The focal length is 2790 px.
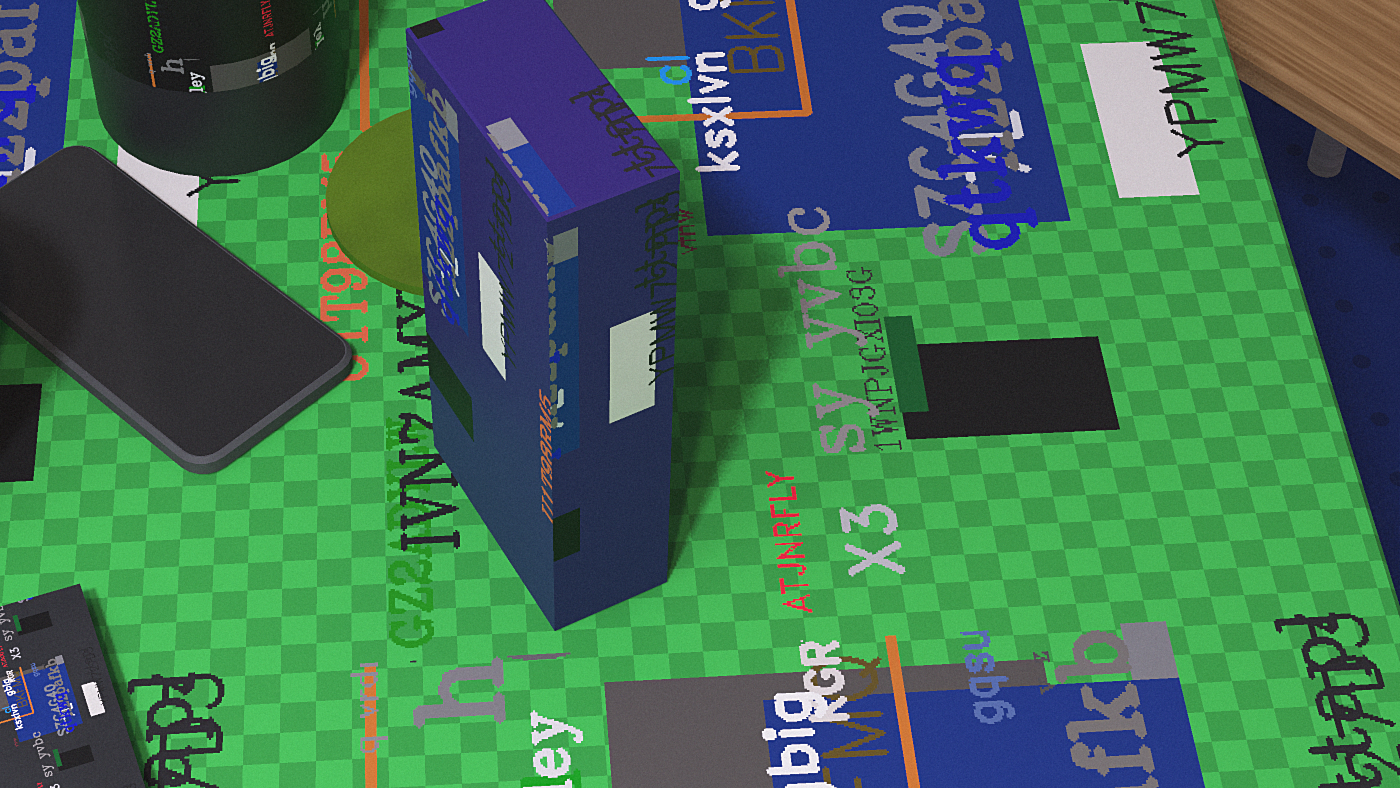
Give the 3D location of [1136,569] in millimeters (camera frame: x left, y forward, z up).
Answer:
(-136, 868, -55)

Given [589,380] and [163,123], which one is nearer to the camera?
[589,380]

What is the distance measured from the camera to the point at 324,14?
0.951 metres

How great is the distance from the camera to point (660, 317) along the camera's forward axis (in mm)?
764

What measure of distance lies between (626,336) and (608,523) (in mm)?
80

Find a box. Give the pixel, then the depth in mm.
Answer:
[547,300], 734 mm

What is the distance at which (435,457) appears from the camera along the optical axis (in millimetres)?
890

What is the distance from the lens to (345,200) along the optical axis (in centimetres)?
95.7

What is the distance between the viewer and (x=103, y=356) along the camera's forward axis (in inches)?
35.54

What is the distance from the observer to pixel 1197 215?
3.183 feet

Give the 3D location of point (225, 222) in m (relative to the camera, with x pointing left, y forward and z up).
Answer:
(0.162, 0.955, 0.059)

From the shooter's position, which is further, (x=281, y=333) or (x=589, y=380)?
(x=281, y=333)

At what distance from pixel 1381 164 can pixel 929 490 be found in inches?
35.29

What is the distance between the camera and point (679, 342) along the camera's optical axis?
0.925m

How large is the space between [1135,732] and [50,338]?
1.210ft

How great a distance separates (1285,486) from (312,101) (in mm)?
355

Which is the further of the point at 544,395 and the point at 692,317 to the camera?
the point at 692,317

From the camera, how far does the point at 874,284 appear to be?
0.944 metres
